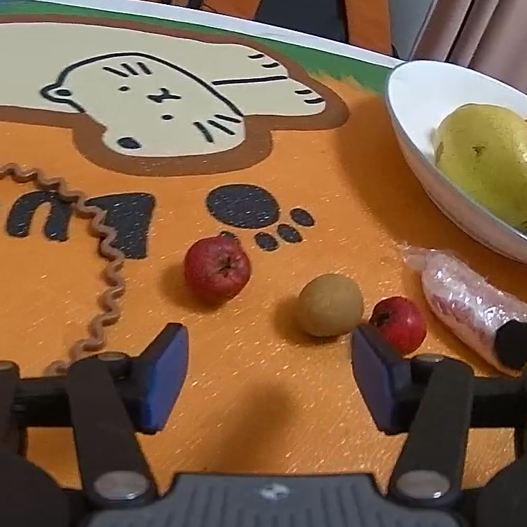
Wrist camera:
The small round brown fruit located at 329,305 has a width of 0.03 metres.
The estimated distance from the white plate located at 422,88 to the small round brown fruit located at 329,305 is 0.21 metres.
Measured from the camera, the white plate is 0.34 metres away.
